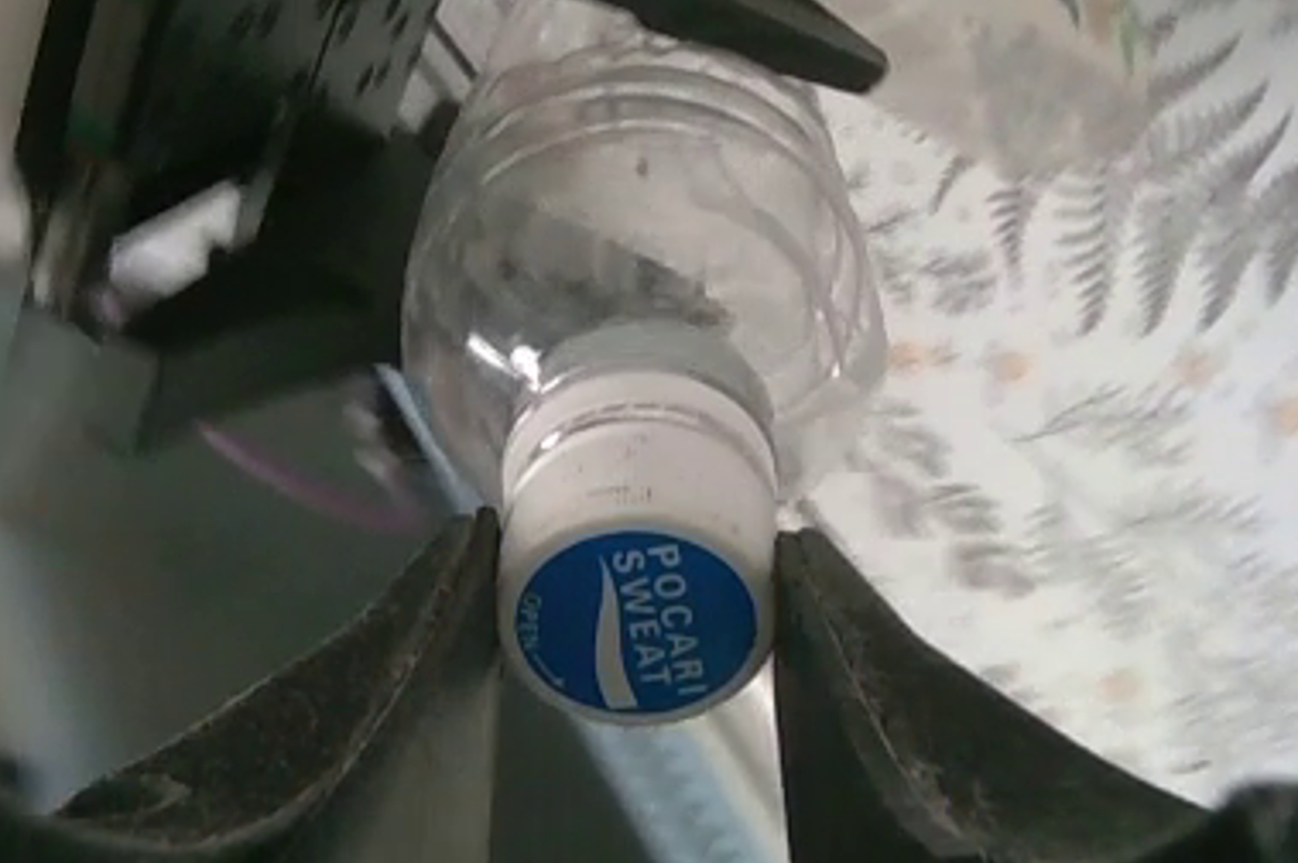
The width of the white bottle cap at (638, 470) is 2.8 cm.
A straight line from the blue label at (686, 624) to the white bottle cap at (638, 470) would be 3.5 cm long.
